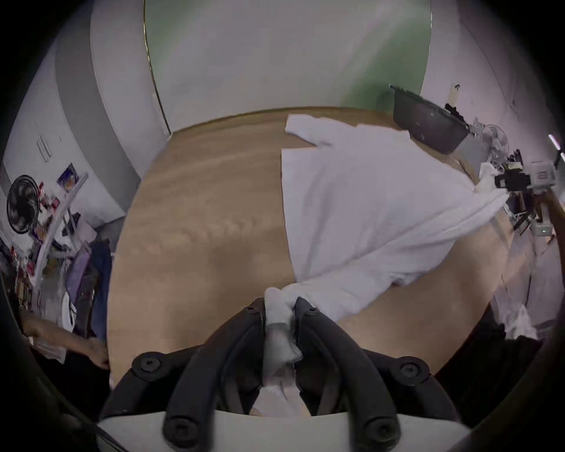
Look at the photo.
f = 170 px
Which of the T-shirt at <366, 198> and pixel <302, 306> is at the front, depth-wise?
pixel <302, 306>

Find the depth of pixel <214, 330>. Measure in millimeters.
approx. 136 millimeters

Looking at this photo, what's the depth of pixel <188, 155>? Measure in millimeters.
approx. 315 millimeters

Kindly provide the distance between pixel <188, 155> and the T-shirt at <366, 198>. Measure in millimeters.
approx. 363 millimeters

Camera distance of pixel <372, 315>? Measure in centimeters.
approx. 14.4 centimeters

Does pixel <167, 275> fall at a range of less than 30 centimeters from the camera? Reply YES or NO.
YES

